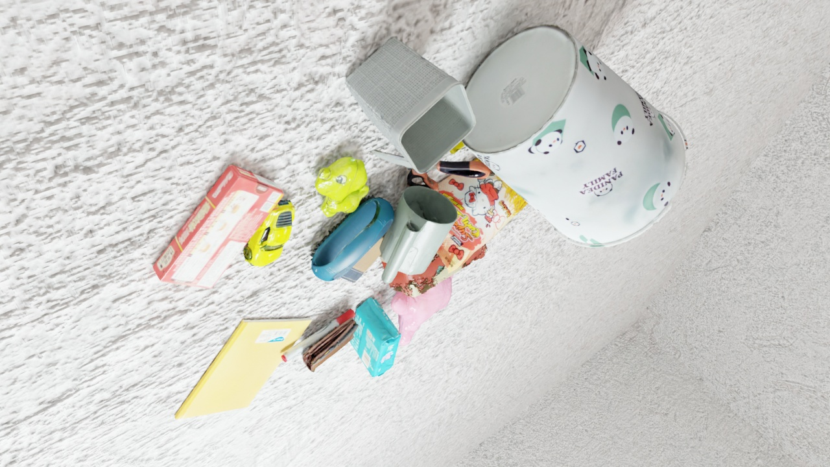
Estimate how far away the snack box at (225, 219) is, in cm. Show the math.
Endpoints: (259, 176), (176, 284)
Real size: about 15.4 cm
Size in pixels = sqrt((259 - 176)^2 + (284 - 176)^2) = 136 px
Focal length: about 600 px
Depth = focal length * real size / size in pixels = 600 * 15.4 / 136 = 67.9 cm
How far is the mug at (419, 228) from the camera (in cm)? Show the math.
Endpoints: (433, 189), (386, 283)
Real size: about 14.8 cm
Size in pixels = sqrt((433 - 386)^2 + (283 - 189)^2) = 105 px
Depth = focal length * real size / size in pixels = 600 * 14.8 / 105 = 84.6 cm
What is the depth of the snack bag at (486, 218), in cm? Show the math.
Endpoints: (449, 174), (449, 276)
Real size: about 16.1 cm
Size in pixels = 276 - 174 = 102 px
Depth = focal length * real size / size in pixels = 600 * 16.1 / 102 = 94.7 cm
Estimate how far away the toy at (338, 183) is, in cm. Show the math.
Endpoints: (344, 156), (344, 213)
Real size: about 7.3 cm
Size in pixels = 213 - 156 = 57 px
Depth = focal length * real size / size in pixels = 600 * 7.3 / 57 = 76.8 cm
